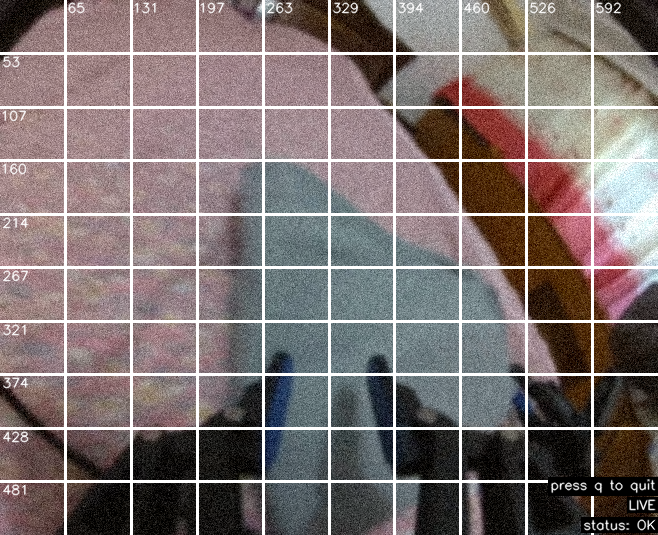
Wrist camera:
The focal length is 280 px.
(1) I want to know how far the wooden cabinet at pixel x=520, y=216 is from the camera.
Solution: Maybe 137.3cm.
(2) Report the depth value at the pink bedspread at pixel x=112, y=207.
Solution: Around 13.0cm.
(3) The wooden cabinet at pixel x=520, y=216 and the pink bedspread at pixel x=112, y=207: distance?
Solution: 180.0cm
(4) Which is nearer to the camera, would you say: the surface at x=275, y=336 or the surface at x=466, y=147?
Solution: The surface at x=275, y=336 is in front.
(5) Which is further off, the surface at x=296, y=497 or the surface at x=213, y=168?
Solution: I think the surface at x=213, y=168.
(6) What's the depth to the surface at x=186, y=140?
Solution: It's 20.5cm away.
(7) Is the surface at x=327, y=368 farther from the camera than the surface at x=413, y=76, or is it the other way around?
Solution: The farther one is the surface at x=413, y=76.
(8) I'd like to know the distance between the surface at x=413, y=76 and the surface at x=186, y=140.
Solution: The distance is about 221.1cm.
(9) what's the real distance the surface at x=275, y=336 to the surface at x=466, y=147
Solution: Roughly 206.3cm in a straight line.
